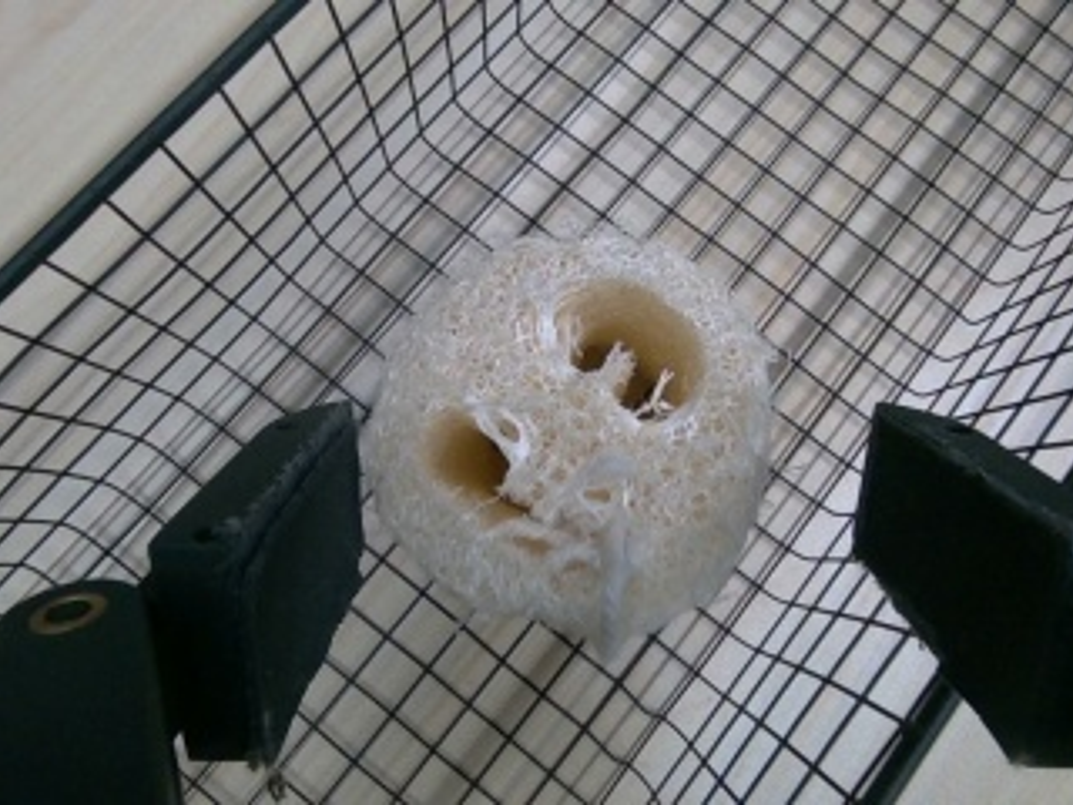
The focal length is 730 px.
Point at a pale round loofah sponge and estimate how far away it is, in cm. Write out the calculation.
Position in the image: (568, 434)
Edge pixels: (391, 365), (759, 491)
Span in the image = √((759 - 391)² + (491 - 365)²) = 389 px
True span ≈ 5.6 cm
Distance = focal length × true span / span in the image = 730 × 5.6 / 389 = 10.5 cm
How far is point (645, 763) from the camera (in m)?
0.17
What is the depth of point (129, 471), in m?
0.18
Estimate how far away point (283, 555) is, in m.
0.07
